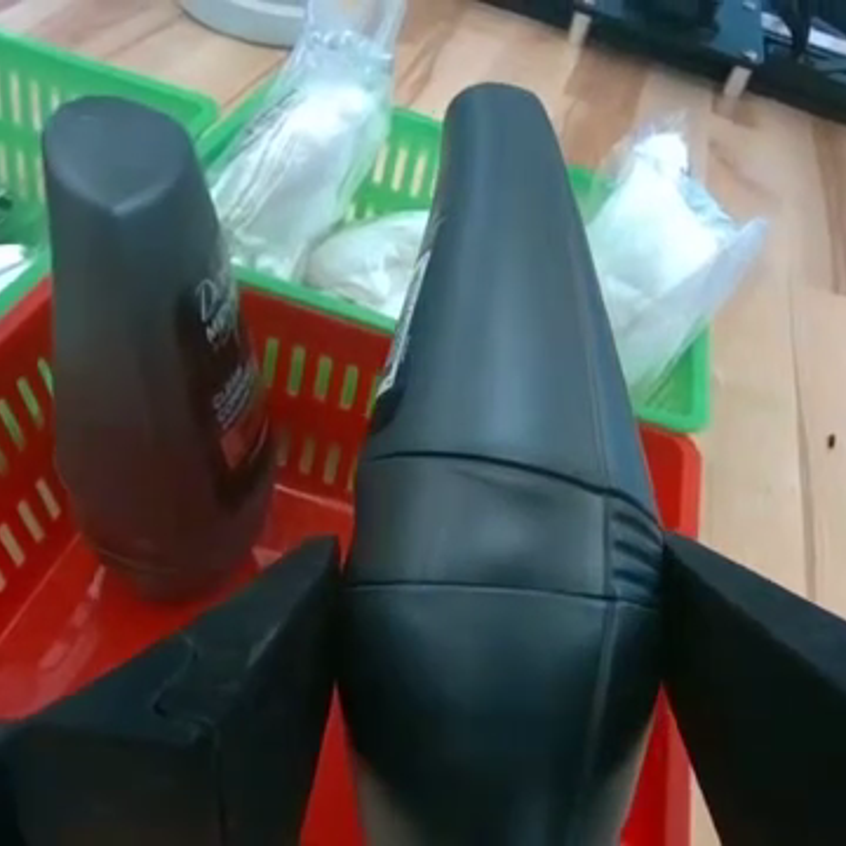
(1) Is the dark bottle at (163, 433) leftwards compared to the claw? (yes/no)
Solution: yes
(2) How far away along the pointing direction is the dark bottle at (163, 433) from the gripper fingertips? Answer in millimetres.
Solution: around 28 millimeters
